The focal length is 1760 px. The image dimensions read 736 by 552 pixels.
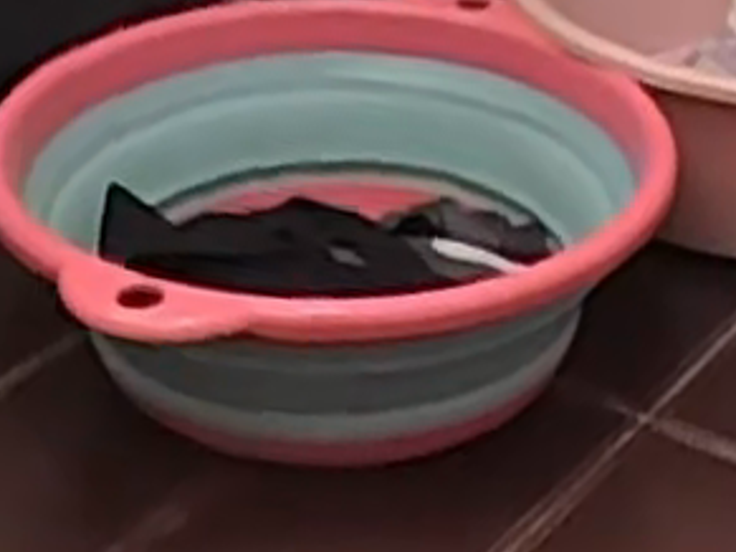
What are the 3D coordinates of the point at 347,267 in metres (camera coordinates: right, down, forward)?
(-0.011, -0.005, 0.973)

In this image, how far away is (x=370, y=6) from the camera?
1076 mm

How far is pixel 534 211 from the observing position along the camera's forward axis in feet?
3.424

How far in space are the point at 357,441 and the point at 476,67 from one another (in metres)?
0.302

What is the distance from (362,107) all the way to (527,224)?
5.29 inches

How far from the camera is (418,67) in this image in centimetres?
109.3

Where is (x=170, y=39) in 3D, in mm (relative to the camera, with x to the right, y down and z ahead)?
(-114, -138, 1049)

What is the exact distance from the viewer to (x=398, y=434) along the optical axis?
882 mm

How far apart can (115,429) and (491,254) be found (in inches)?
9.18

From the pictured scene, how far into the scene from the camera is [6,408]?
3.151 feet

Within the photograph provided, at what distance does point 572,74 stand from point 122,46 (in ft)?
0.852

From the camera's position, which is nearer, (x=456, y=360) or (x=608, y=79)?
(x=456, y=360)

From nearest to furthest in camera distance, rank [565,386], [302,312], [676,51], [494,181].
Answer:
[302,312] → [565,386] → [494,181] → [676,51]

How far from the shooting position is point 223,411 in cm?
88.3

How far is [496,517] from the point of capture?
0.915m

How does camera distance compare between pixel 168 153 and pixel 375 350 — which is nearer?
pixel 375 350

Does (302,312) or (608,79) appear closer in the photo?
(302,312)

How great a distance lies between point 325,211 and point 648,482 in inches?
11.64

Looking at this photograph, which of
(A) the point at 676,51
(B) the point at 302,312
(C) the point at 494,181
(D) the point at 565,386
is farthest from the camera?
(A) the point at 676,51

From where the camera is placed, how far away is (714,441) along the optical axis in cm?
94.8

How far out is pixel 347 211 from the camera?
1.091 metres

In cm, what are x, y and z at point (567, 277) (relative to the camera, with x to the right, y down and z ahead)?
(9.3, 0.1, 82.1)
